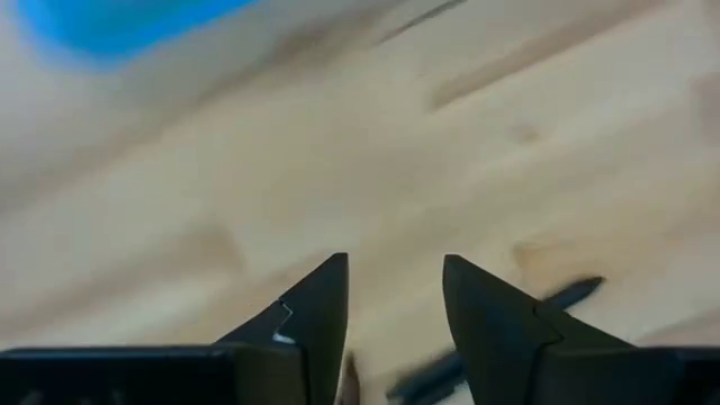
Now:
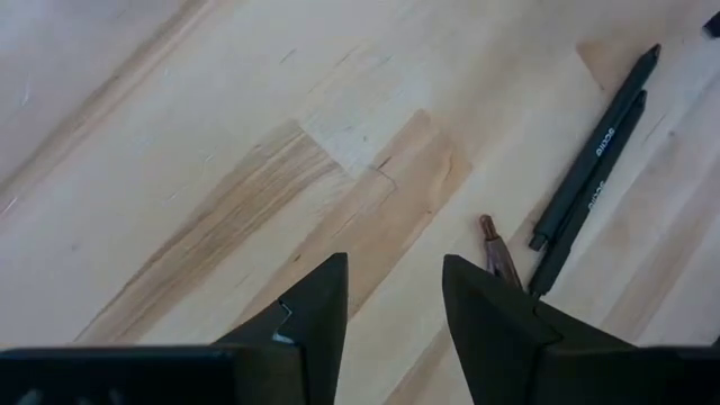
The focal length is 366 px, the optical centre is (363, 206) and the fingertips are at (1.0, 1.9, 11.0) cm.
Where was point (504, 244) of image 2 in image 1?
[359, 385]
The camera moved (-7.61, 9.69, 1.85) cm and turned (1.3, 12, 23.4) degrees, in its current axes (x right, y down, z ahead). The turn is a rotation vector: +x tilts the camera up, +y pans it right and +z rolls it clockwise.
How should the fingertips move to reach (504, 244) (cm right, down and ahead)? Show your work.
Same point in image 1: (359, 385)
Lens distortion: small
With the camera's turn undone = (359, 385) rotated by (-1.3, -12, -23.4) degrees = (358, 398)
Parallax in y = 398 - 244 = 154 px
Pixels from centre = 398 - 206 = 192 px
Depth = (focal length * move down - pixels from centre * move ahead) / parallax = (366 * 9.69 - 192 * 1.85) / 154 = (3546.54 - 355.2) / 154 = 3191.34 / 154 = 20.7 cm
Right of the camera = (x - centre x) * depth / focal length = (504 - 363) * 20.7 / 366 = 8.0 cm
Down from the camera = (y - centre y) * depth / focal length = (244 - 206) * 20.7 / 366 = 2.1 cm
Offset = (right, down, depth) - fingertips = (8.0, 2.1, 20.7) - (1.0, 1.9, 11.0) = (7.0, 0.2, 9.7) cm
If I closed now, would that point be between the fingertips? no
